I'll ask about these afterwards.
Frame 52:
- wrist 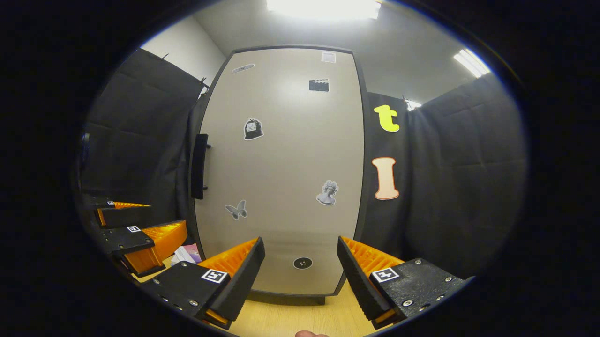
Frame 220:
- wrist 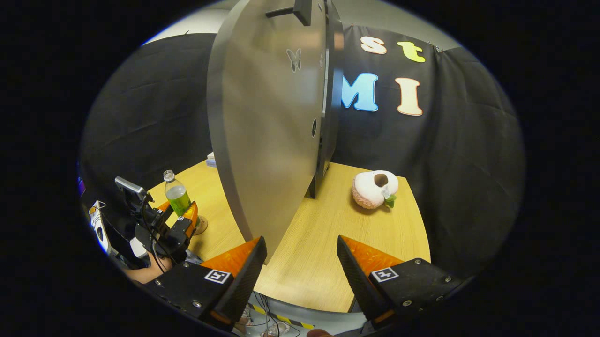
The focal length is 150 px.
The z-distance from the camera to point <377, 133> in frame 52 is 0.954 m.
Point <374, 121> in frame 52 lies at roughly 0.990 m from the camera.
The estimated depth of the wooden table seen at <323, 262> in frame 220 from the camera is 0.299 m.
